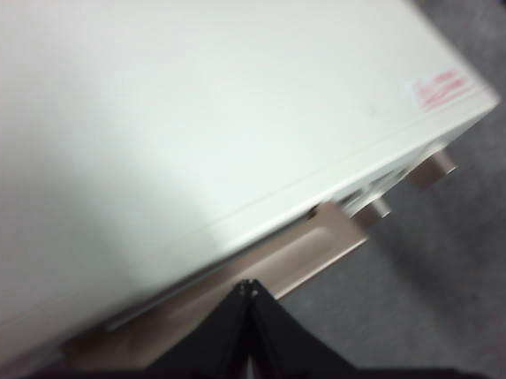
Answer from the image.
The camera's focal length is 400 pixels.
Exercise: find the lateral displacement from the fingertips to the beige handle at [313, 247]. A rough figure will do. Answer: Right 3 cm
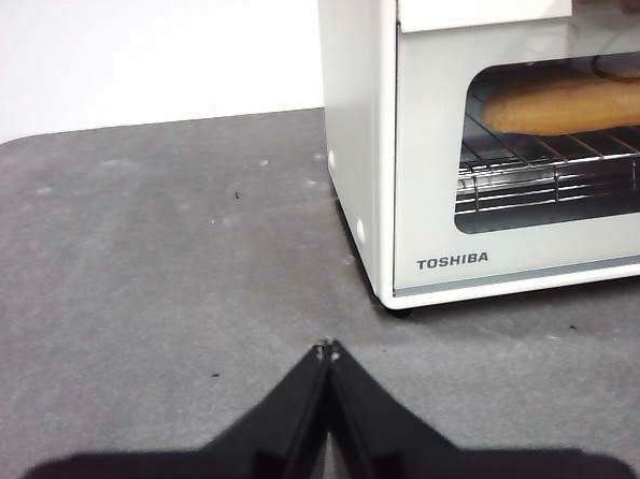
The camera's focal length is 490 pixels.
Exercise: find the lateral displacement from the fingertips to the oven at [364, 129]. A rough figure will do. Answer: Right 2 cm
